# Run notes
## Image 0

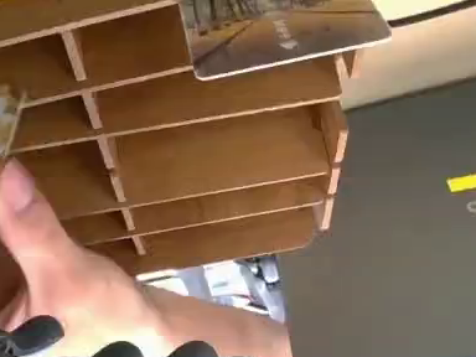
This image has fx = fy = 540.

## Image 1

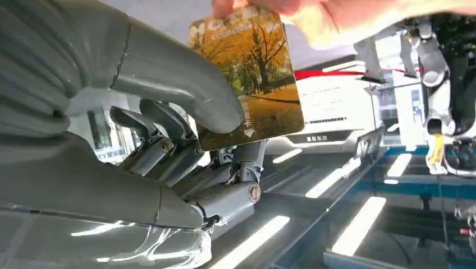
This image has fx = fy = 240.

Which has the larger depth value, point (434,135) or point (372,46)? Point (372,46).
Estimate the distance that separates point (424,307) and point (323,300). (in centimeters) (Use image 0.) 6.8 cm.
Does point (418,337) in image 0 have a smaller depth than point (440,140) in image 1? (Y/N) Y.
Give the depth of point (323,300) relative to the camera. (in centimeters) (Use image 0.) 42.6 cm.
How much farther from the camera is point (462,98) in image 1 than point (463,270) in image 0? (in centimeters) 96.7 cm.
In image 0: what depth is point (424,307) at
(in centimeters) 41.3 cm.
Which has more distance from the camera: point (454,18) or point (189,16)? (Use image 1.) Point (189,16).
